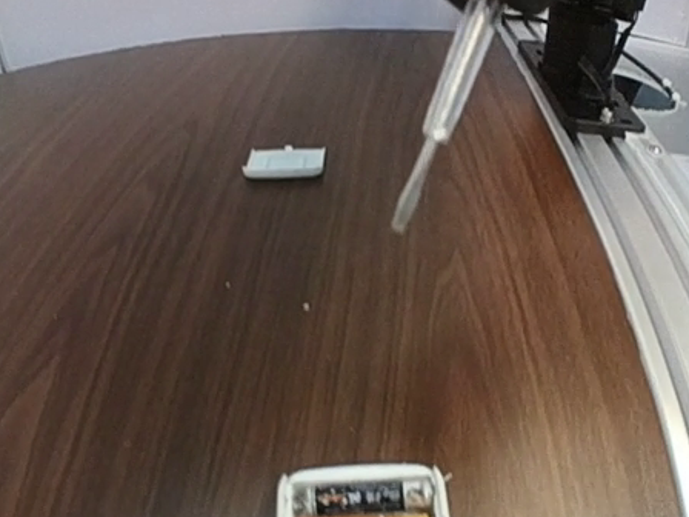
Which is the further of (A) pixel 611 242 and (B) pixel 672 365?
(A) pixel 611 242

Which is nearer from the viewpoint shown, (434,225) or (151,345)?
(151,345)

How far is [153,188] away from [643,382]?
0.983 ft

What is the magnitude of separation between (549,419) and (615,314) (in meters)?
0.072

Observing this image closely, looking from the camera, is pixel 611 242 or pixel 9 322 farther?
pixel 611 242

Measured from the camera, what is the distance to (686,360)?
0.200 meters

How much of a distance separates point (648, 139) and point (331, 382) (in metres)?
0.316

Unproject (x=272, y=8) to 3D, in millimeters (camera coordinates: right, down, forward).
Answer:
(-84, -309, 587)

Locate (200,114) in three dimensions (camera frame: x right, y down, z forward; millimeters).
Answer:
(-116, -119, 402)

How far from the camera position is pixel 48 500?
0.161 m

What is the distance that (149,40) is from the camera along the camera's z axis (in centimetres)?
63.5

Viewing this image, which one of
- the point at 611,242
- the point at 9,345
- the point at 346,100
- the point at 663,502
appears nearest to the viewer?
the point at 663,502

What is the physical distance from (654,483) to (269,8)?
2.021ft

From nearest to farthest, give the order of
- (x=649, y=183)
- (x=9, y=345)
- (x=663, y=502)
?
(x=663, y=502) → (x=9, y=345) → (x=649, y=183)

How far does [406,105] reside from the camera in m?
0.392

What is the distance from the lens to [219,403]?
0.196 meters

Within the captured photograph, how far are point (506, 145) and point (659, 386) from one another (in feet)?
0.659

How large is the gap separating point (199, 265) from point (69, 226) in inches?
4.24

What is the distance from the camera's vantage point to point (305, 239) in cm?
27.2

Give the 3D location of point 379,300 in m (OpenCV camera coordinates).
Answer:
(0.016, 0.019, 0.236)

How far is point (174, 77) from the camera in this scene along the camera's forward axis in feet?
1.564

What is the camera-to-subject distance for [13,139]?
42.0cm

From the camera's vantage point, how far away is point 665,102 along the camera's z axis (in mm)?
403
